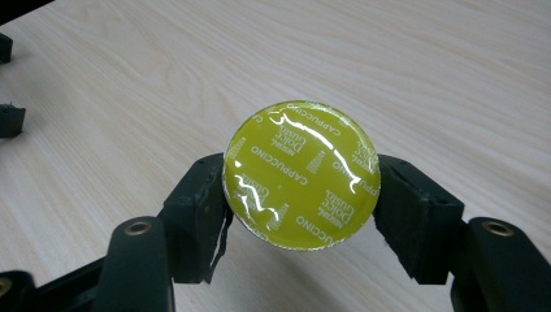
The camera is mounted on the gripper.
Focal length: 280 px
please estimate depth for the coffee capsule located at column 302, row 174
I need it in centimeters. About 9 cm
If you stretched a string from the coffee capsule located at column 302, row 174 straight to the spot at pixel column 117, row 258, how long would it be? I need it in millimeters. About 53 mm
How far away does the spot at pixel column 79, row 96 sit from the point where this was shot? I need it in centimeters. About 23 cm
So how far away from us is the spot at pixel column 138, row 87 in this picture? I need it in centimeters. About 23 cm
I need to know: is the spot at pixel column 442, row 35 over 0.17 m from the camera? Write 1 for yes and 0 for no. 1
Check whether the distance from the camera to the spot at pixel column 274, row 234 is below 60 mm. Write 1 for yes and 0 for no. 0
